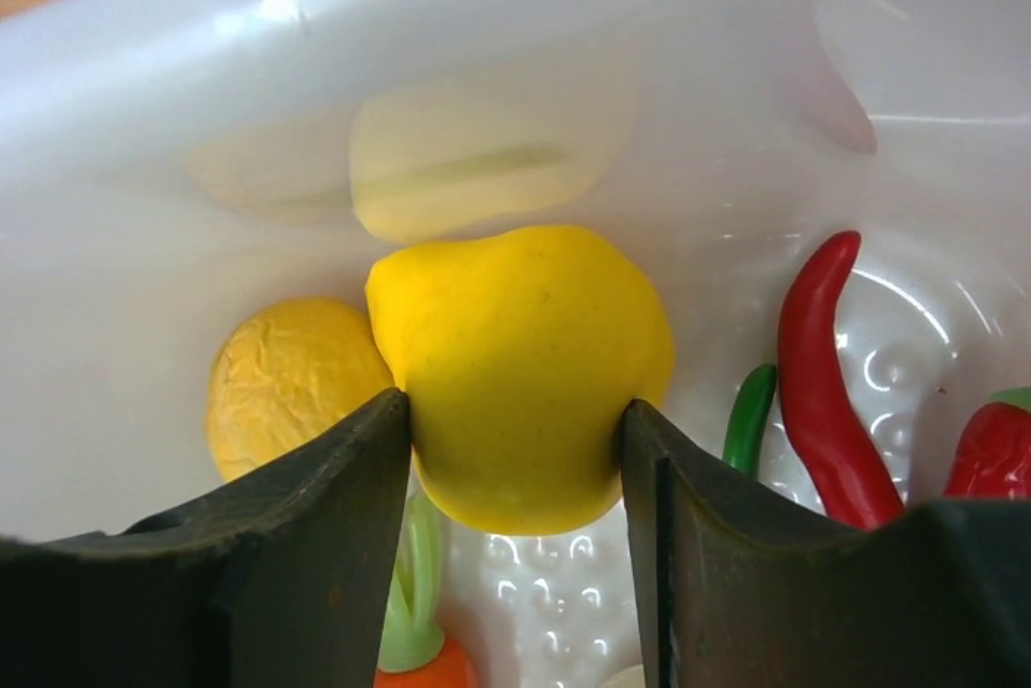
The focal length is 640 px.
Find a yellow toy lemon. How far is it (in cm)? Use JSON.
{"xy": [518, 319], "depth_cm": 13.2}
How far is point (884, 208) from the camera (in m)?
0.153
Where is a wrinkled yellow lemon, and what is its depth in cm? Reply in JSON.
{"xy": [301, 371], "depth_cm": 16.3}
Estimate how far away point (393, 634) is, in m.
0.200
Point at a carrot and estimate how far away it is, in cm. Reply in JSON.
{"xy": [424, 659], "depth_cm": 20.1}
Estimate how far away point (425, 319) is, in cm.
14.0
